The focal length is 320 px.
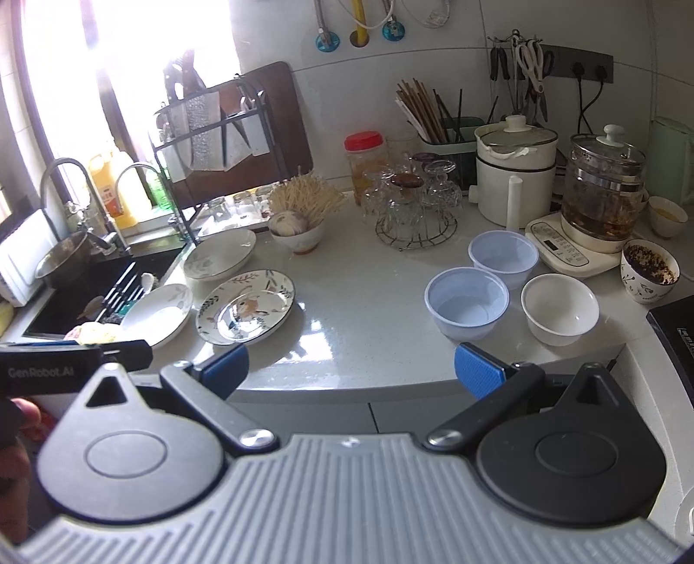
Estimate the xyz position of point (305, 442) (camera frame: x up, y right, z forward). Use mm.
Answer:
(-33, -9, 54)

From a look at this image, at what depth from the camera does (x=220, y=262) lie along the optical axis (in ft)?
2.27

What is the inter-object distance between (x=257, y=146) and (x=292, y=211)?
0.594 feet

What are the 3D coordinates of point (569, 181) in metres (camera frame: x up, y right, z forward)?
(0.152, 0.378, 0.450)

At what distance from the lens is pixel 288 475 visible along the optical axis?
45 millimetres

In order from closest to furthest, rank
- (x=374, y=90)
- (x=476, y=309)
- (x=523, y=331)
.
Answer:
(x=523, y=331)
(x=476, y=309)
(x=374, y=90)

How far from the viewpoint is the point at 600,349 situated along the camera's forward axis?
1.135ft

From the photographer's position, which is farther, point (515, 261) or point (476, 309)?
point (515, 261)

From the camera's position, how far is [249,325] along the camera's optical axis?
502 millimetres

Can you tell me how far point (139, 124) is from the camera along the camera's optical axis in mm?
846

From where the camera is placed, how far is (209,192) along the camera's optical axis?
75.5 centimetres

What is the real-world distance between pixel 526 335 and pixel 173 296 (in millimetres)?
648

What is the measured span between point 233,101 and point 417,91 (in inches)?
16.12

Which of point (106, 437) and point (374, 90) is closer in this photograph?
point (106, 437)

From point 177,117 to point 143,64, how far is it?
1.390 ft

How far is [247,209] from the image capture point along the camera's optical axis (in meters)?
0.80

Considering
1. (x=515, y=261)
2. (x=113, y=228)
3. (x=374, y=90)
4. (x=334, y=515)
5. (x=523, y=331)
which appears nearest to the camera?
(x=334, y=515)

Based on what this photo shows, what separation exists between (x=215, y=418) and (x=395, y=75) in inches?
30.70

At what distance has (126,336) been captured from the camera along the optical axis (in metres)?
0.50

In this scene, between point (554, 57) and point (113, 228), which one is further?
point (113, 228)

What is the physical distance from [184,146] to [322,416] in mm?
629

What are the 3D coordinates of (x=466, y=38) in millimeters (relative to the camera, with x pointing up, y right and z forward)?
(544, 269, 576)

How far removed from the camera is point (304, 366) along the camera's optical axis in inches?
17.15
